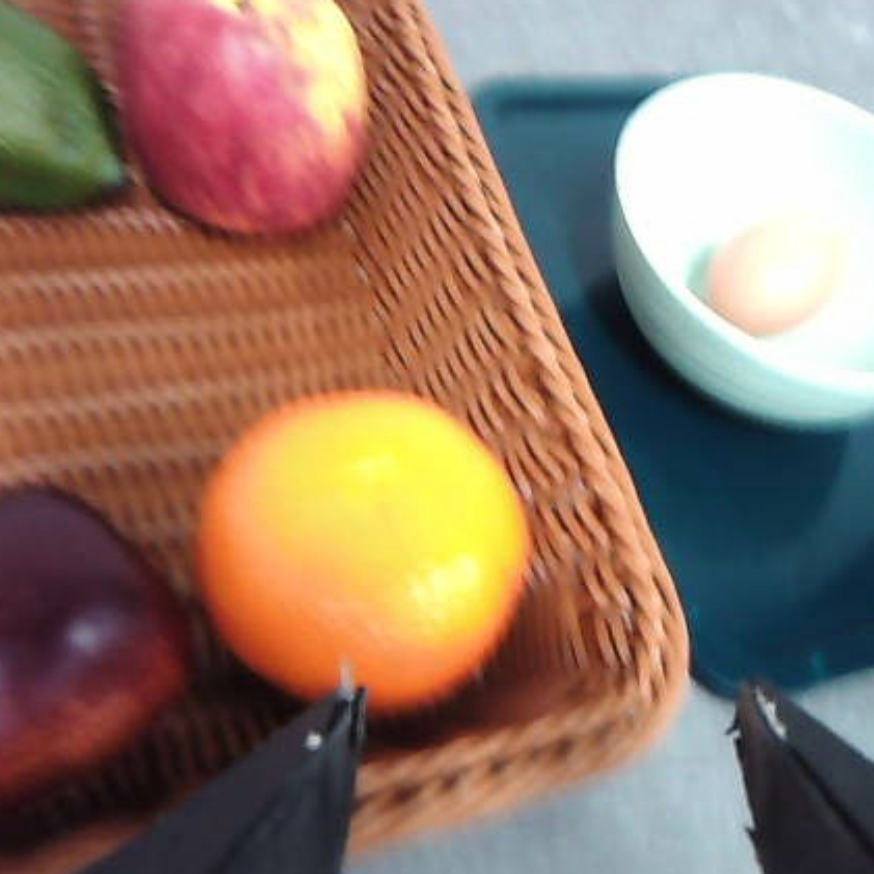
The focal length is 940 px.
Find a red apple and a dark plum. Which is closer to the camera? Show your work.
Red apple: pixel (243, 102), depth ≈ 26.2 cm
Dark plum: pixel (5, 652), depth ≈ 17.7 cm
Compare the depths: 17.7 < 26.2
Answer: dark plum
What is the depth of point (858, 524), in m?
0.334
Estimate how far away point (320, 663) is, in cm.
20.4
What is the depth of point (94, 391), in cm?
27.2
